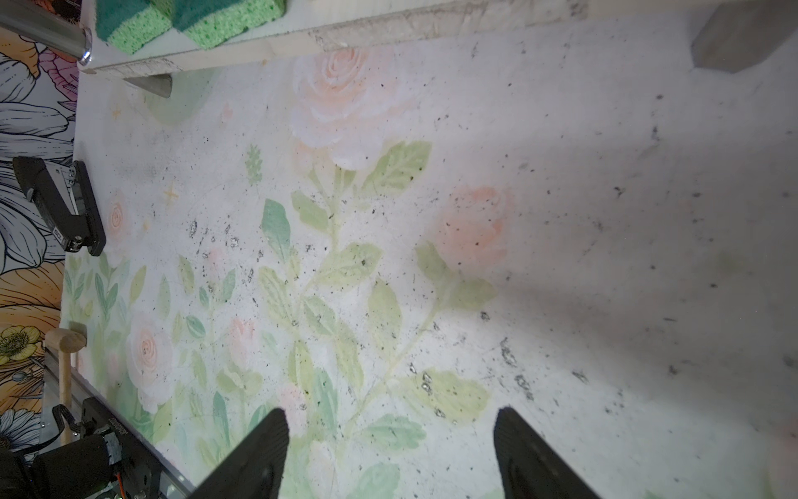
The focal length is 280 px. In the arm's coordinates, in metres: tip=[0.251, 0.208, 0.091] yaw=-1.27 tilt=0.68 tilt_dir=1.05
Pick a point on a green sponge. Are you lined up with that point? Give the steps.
Green sponge: pixel (131, 21)
Spot straight below the gripper: (454, 356)
Gap right in the image ≈ -0.195 m
Gap up in the image ≈ 0.204 m
Image right, in the arm's axes = (cos(yaw), sin(yaw)) = (cos(-1.27), sin(-1.27)) = (0.296, -0.955)
Image up, in the arm's axes = (-sin(yaw), cos(yaw)) = (0.955, 0.296)
Move = gap right * image right + gap up * image up = -0.195 * (0.296, -0.955) + 0.204 * (0.955, 0.296) = (0.137, 0.247) m
New position = tip + move = (0.251, 0.208) + (0.137, 0.247) = (0.388, 0.455) m
Distance to move = sqrt(0.137^2 + 0.247^2) = 0.282 m
Lined up (within 0.02 m)? 0.282 >= 0.02, so no
